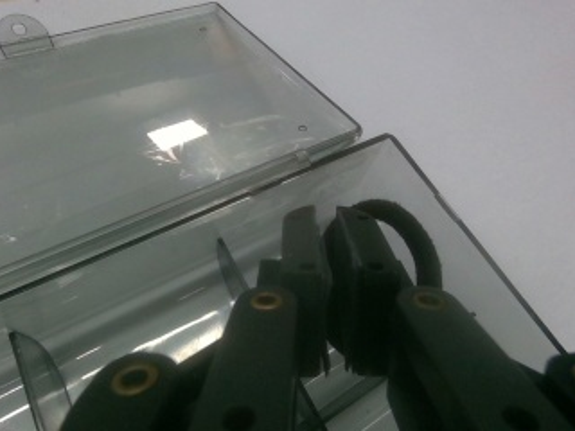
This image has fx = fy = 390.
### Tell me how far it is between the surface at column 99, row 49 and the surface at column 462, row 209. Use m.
approx. 0.179 meters

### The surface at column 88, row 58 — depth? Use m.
approx. 0.173 meters

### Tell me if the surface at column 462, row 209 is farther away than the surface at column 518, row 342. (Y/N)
Y

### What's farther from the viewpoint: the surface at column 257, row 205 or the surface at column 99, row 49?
the surface at column 99, row 49

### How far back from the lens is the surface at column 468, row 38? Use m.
approx. 0.228 meters

